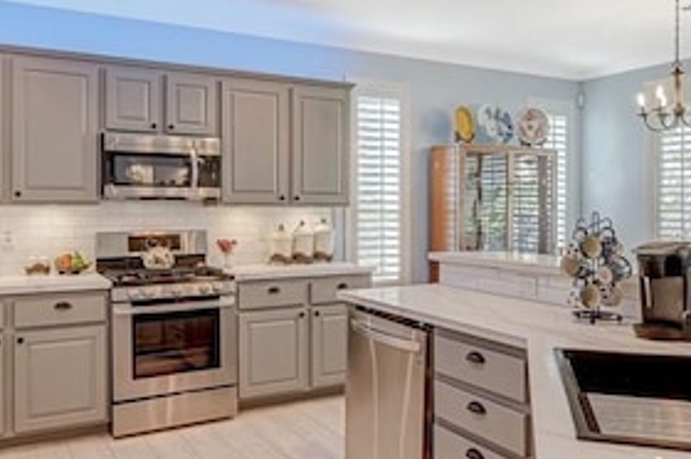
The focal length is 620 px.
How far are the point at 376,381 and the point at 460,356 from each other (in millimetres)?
578

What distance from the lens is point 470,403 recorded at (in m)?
2.45

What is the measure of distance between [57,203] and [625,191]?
17.1 feet

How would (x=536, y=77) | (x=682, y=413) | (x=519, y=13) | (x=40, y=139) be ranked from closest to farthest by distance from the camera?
(x=682, y=413) → (x=40, y=139) → (x=519, y=13) → (x=536, y=77)

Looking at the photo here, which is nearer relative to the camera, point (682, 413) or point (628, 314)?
point (682, 413)

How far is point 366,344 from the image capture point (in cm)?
300

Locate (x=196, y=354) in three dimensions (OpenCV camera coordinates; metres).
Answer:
(-0.97, 0.79, 3.98)

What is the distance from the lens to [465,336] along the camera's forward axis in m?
2.49

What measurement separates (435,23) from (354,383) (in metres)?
2.99

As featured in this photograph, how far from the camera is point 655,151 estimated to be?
606 cm

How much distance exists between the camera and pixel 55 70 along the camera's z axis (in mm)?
3729

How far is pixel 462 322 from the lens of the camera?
248cm

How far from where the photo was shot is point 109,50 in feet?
14.3

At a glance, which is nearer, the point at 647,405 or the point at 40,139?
the point at 647,405

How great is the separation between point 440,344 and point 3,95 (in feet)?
9.54

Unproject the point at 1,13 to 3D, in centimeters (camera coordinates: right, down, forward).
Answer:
(-228, -143, 395)

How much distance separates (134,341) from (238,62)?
2.33 m

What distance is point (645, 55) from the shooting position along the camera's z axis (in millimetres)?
5798

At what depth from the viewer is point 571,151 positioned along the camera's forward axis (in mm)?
6739

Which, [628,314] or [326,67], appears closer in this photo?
[628,314]

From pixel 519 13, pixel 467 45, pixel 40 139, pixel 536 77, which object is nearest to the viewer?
pixel 40 139

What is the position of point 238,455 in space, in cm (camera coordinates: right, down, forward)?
(-61, 125, 348)

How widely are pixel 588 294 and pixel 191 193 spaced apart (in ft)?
8.88
